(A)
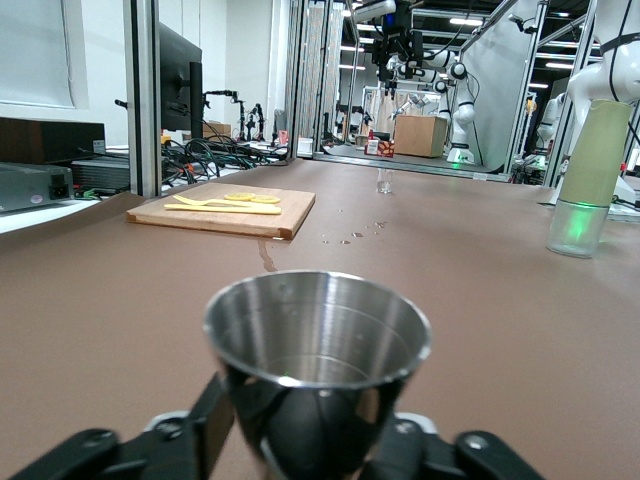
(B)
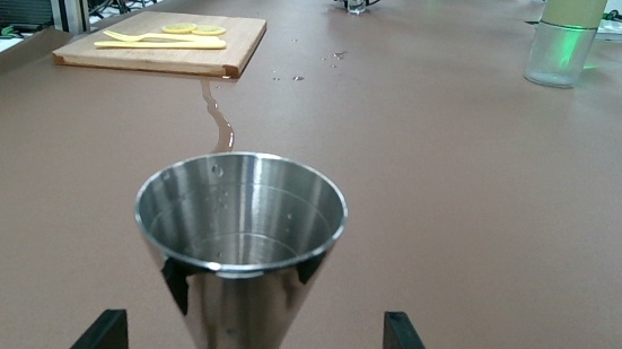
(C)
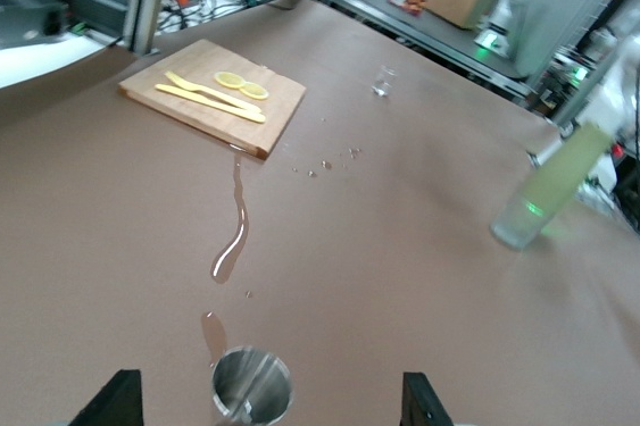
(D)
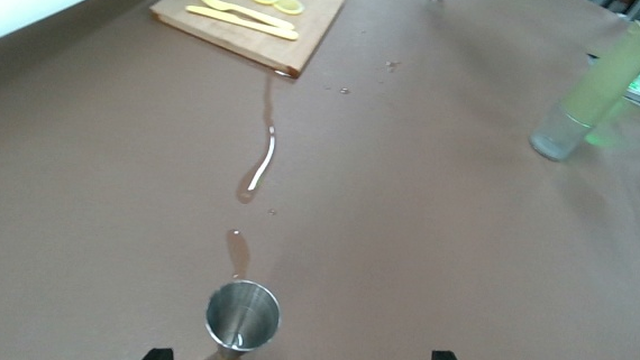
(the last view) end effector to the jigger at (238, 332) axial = 14.0 centimetres
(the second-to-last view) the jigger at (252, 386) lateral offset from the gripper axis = left: 1.9 centimetres
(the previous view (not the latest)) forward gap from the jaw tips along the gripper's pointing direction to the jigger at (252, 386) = 9.6 centimetres
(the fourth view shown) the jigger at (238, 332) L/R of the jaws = left
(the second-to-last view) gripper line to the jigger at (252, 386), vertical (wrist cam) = down: 5.1 centimetres
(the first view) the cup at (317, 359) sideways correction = right: 0.9 centimetres
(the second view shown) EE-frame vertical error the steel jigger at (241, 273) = up: 4.5 centimetres
